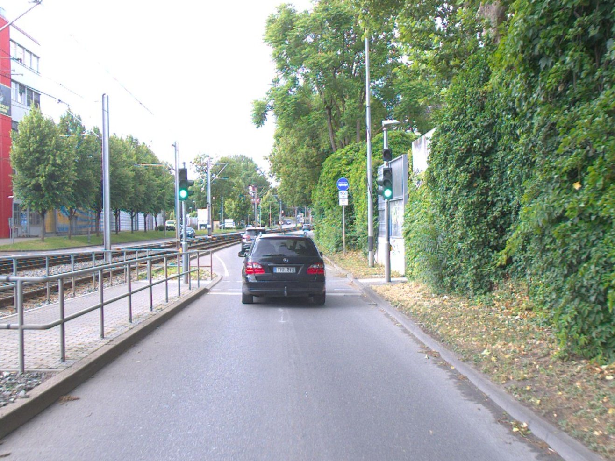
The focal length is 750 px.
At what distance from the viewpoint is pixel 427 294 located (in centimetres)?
1571

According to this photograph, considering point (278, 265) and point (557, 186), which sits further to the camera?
point (278, 265)

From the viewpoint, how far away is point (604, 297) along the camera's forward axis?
694cm

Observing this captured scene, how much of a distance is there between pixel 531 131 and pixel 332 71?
36270 mm

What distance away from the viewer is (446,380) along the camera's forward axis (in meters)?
8.06

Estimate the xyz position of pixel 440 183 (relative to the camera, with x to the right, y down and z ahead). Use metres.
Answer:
(2.61, -0.88, 14.85)

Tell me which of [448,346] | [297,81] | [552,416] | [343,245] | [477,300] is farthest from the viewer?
[297,81]

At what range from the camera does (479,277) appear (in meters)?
13.2

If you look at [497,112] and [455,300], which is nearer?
[497,112]

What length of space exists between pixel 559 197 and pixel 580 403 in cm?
201

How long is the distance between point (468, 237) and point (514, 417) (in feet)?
23.7

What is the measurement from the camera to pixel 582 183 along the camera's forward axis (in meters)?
7.57

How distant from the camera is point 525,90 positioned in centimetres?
851

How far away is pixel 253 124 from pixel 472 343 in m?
40.5

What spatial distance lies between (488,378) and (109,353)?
14.0 feet

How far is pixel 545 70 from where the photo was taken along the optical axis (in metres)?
7.83

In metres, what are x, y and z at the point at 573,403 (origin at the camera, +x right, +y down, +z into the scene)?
(2.23, 1.38, 6.35)

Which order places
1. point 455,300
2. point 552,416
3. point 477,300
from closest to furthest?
point 552,416, point 477,300, point 455,300

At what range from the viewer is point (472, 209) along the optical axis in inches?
521

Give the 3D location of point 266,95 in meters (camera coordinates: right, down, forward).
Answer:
(-2.58, -8.09, 47.59)

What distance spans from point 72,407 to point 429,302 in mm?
8814

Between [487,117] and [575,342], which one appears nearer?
[575,342]

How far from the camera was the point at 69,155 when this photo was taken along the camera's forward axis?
70.4m
